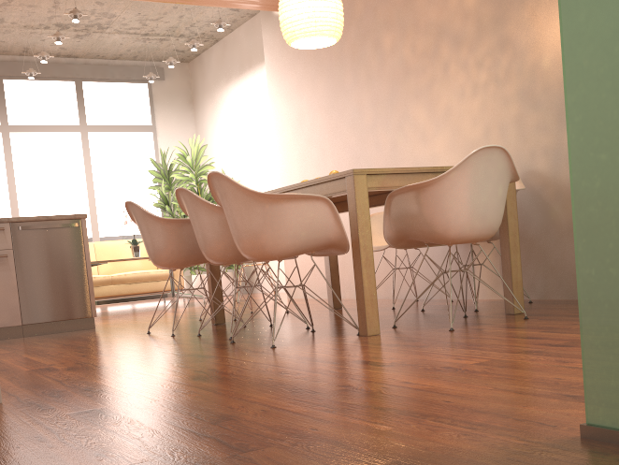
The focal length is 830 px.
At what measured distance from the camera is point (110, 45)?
37.0 feet

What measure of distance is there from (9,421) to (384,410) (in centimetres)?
116

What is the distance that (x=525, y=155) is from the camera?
540 centimetres

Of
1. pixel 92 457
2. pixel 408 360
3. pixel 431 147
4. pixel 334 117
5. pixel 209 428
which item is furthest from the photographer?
pixel 334 117

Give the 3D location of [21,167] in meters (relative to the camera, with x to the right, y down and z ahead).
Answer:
(-3.82, -0.85, 11.31)

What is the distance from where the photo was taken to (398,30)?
6.58 m

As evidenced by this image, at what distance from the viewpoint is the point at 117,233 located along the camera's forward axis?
11.8 meters

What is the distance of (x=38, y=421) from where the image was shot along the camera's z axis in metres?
2.42

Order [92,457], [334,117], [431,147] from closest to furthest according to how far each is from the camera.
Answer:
[92,457], [431,147], [334,117]

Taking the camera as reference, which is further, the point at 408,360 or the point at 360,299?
the point at 360,299

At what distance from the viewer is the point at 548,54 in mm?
5188

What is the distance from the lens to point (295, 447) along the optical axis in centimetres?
176

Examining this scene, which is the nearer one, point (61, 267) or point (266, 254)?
point (266, 254)

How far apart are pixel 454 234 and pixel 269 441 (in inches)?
92.6

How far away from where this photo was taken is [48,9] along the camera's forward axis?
9633 millimetres

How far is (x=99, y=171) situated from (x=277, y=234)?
8342 millimetres

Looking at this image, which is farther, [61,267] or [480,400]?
[61,267]

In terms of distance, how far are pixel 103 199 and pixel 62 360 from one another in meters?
7.84

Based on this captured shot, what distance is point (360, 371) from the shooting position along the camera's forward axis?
2.81 meters

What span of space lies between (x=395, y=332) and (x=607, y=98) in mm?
2635

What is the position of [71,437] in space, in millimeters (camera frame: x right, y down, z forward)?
(-617, 530, 2122)

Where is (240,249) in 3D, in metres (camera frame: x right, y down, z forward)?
(-0.34, 0.09, 4.13)

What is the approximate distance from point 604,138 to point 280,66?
705cm
